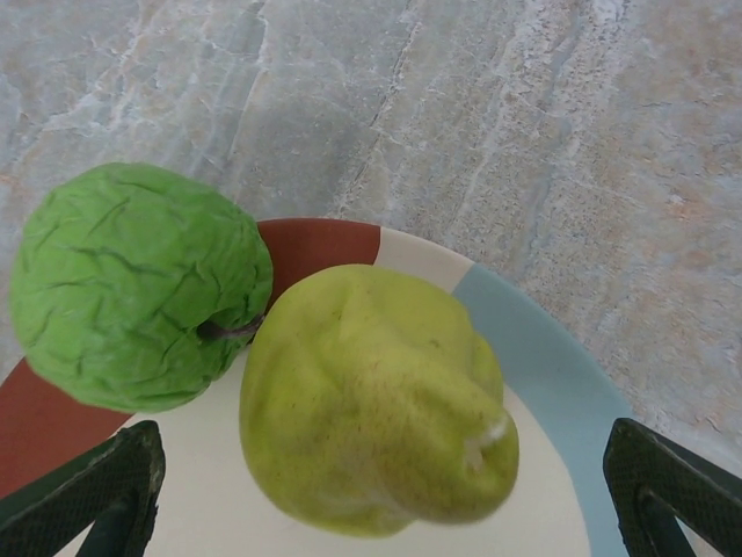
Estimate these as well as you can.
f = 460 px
Q1. Could you check whether the gripper is right or left of the plate at column 545, row 349 in this image?
A. right
B. left
A1. B

Q2. Seen in this image, does the gripper lie left or right of the wrinkled green fruit at column 139, row 286?
A. left
B. right
A2. B

Q3. Which 3D move takes the wrinkled green fruit at column 139, row 286 to the yellow-green pear at column 371, row 402, stated as camera left/right, up/down and forward/back distances?
A. right: 2in, then down: 1in, then back: 1in
B. left: 2in, then down: 1in, then back: 1in
A3. A

